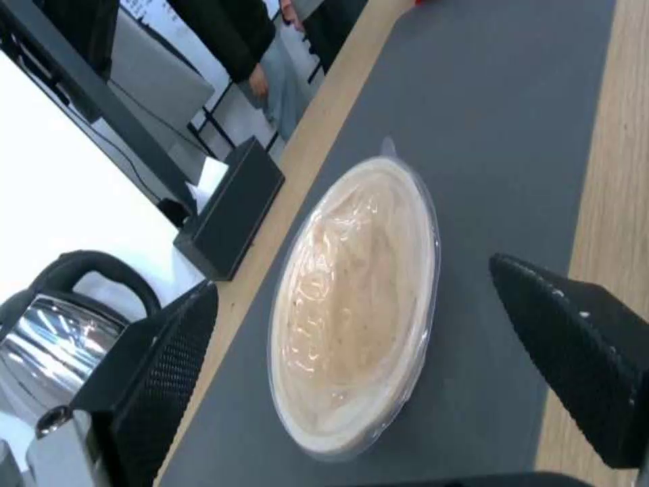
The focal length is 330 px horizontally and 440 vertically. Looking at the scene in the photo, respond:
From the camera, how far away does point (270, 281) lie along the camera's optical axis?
504 millimetres

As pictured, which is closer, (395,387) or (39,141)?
(395,387)

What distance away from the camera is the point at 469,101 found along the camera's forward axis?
372mm

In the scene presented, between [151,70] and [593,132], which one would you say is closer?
[593,132]

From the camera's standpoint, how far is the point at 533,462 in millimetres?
181

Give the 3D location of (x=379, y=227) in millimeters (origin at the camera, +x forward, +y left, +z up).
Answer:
(292, -48, 16)

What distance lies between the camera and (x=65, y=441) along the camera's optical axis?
64 millimetres

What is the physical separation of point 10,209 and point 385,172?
604 mm

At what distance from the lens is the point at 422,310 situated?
0.197m

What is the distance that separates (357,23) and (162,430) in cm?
102.7

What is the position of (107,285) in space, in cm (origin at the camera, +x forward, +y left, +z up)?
(56.7, 38.4, -4.5)

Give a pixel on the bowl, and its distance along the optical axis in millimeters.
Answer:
(352, 305), 290 millimeters

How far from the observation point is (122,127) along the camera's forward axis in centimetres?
70.8

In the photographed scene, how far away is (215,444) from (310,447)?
0.231m

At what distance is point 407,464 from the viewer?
0.738 ft

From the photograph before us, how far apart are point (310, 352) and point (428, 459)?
109 millimetres

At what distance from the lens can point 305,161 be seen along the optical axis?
657 millimetres

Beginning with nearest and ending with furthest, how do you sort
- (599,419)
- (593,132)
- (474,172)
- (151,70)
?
(599,419) → (593,132) → (474,172) → (151,70)
